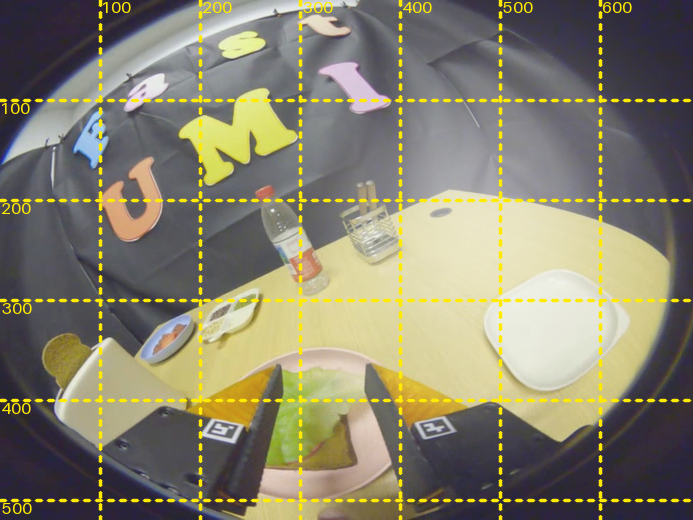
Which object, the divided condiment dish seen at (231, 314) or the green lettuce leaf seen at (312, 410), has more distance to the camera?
the divided condiment dish

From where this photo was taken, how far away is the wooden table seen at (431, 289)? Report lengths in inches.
12.0 in

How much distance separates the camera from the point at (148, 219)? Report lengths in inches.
23.7 in

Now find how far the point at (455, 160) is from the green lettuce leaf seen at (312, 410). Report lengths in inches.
38.3 in

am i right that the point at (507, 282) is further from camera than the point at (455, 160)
nope

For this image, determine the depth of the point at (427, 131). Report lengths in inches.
28.2 in

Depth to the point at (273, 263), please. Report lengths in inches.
30.7 in

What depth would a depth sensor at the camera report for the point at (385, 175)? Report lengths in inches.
30.5 in

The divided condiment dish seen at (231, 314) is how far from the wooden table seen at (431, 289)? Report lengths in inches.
16.3 in

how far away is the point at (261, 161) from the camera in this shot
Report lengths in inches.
26.3 in

